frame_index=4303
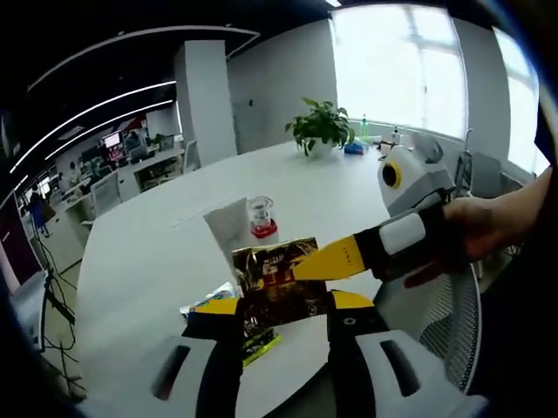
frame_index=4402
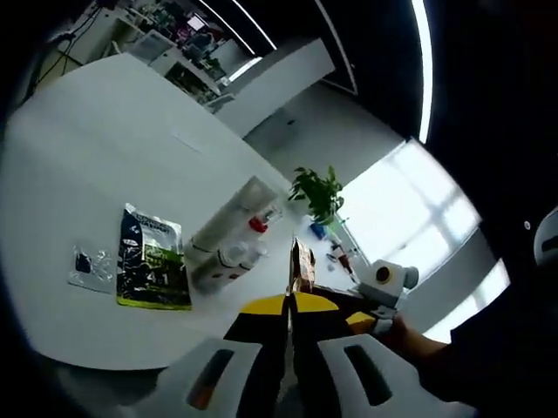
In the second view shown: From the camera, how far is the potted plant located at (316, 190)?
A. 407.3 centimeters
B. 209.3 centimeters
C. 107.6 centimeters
C.

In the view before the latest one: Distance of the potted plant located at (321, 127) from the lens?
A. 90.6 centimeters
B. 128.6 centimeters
A.

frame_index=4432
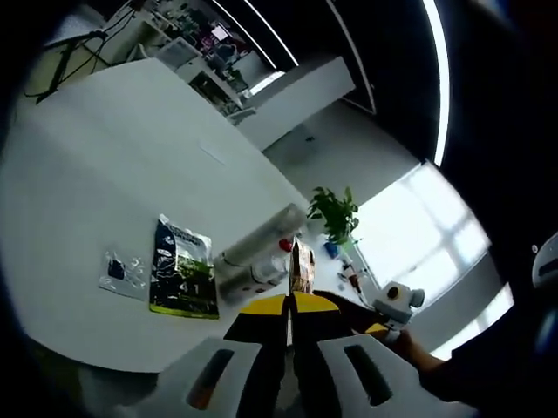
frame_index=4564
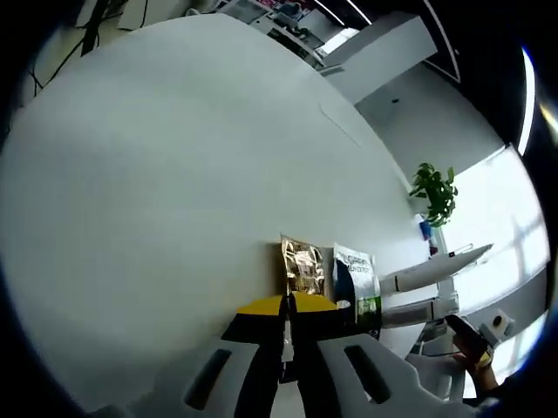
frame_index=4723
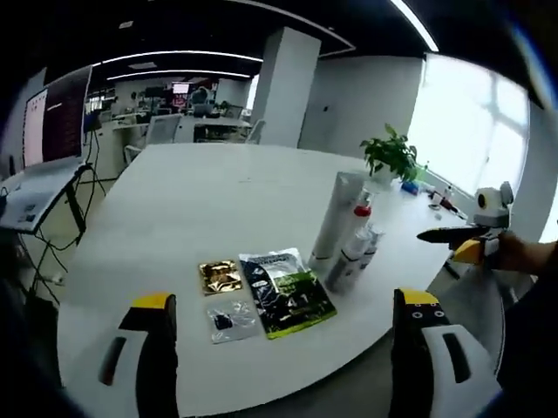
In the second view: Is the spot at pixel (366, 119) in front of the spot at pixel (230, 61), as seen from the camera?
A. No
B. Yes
B.

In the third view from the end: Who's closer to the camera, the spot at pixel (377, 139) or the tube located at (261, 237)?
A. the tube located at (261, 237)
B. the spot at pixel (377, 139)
A.

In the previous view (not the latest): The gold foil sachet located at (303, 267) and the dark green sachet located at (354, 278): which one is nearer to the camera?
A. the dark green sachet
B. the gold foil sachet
B.

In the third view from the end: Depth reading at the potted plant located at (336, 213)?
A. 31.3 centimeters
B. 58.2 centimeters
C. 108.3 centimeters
C.

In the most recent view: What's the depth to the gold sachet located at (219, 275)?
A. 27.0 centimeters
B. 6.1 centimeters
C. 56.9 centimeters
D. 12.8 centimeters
A.

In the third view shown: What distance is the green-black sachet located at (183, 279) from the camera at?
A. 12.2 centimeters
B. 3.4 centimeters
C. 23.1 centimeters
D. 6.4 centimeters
C.

